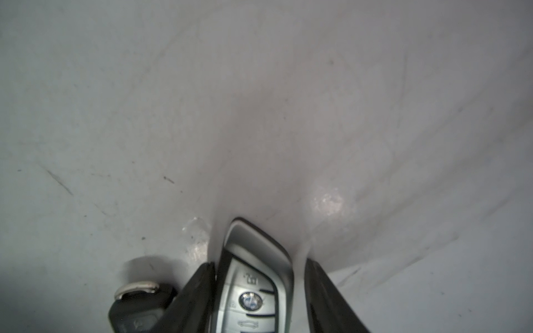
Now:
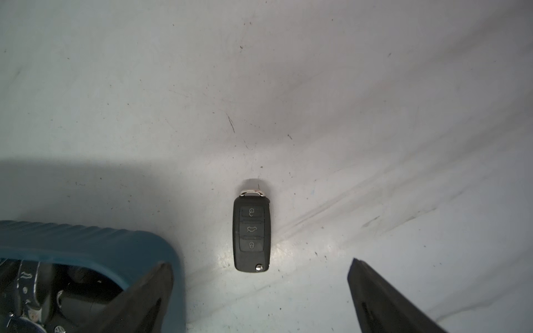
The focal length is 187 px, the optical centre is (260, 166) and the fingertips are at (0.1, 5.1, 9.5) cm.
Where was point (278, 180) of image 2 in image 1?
[179, 251]
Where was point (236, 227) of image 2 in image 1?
out of view
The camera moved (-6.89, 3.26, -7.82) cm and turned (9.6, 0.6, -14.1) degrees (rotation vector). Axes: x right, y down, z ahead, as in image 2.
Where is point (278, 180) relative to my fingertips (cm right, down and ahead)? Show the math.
In image 1: (179, 251)
Lens distortion: small
Corrected for the turn = (179, 251) rotated by (-9.6, -0.6, 14.1) degrees = (145, 267)
Parallax in x = 145 − 278 = -133 px
Pixels from centre = 145 − 260 = -115 px
Depth = (focal length × move right − pixels from centre × move ahead) / parallax = (187 × (-6.89) − (-115) × (-7.82)) / (-133) = (-1288.43 − 899.3) / (-133) = -2187.73 / (-133) = 16.4 cm
Right of the camera = (x − centre x) × depth / focal length = (278 − 260) × 16.4 / 187 = 1.6 cm
Down from the camera = (y − centre y) × depth / focal length = (180 − 166) × 16.4 / 187 = 1.2 cm
From the fingertips = (right, down, depth) − fingertips = (1.6, 1.2, 16.4) − (0.1, 5.1, 9.5) = (1.5, -3.9, 6.9) cm
Between the fingers? no
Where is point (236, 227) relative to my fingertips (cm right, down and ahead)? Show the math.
In image 1: out of view, so can't triangulate
Depth ≈ 15.7 cm
Right of the camera ≈ -2.0 cm
Down from the camera ≈ 4.8 cm
From the fingertips = (right, down, depth) − fingertips = (-2.0, 4.8, 15.7) − (0.1, 5.1, 9.5) = (-2.1, -0.3, 6.2) cm
Between the fingers? no
